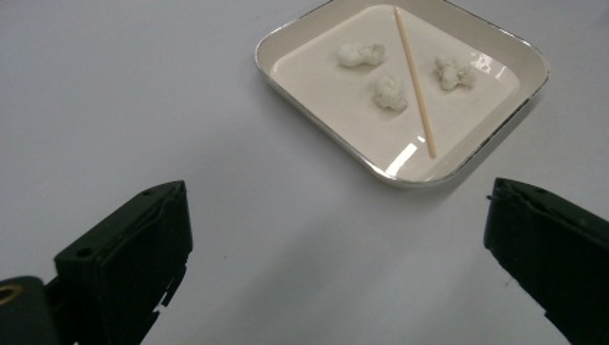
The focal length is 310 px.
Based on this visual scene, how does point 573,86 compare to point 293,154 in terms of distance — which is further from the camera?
point 573,86

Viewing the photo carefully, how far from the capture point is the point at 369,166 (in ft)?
0.53

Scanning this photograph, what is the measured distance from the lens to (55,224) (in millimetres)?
164

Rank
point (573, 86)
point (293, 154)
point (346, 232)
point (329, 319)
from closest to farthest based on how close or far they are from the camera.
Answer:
point (329, 319) → point (346, 232) → point (293, 154) → point (573, 86)

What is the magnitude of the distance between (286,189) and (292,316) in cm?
6.6

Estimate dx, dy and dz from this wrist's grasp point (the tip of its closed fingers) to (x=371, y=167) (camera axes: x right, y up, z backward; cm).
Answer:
(2.5, 1.0, -5.0)

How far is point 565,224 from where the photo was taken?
66 mm

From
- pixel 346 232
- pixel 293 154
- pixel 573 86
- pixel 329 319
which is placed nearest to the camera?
pixel 329 319

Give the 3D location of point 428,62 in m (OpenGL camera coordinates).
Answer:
(0.089, 0.079, -0.223)

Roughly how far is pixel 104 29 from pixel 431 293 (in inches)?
11.81

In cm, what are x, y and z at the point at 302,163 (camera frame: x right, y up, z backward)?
(-0.1, 0.6, -18.3)

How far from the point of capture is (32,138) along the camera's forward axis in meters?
0.19

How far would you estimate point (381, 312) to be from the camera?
0.465ft

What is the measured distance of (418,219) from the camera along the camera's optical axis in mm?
165

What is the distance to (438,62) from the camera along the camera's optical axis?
0.21m

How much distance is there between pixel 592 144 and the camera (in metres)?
0.19

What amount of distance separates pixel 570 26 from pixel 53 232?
0.38 m

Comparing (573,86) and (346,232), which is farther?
(573,86)

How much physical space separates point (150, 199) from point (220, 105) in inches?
5.56

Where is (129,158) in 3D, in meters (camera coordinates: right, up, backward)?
(-0.105, 0.008, -0.186)

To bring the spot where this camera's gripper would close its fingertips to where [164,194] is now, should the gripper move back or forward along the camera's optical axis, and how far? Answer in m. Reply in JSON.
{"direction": "back", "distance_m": 0.035}

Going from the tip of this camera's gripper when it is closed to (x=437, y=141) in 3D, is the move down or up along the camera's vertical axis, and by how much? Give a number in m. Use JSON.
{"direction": "up", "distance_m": 0.026}

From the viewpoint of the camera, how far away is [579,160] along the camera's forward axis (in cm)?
18.2

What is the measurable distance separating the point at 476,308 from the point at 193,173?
0.528ft

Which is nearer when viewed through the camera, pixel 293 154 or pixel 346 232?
pixel 346 232

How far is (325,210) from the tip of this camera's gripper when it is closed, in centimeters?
5.6

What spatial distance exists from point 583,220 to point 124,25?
30.8cm
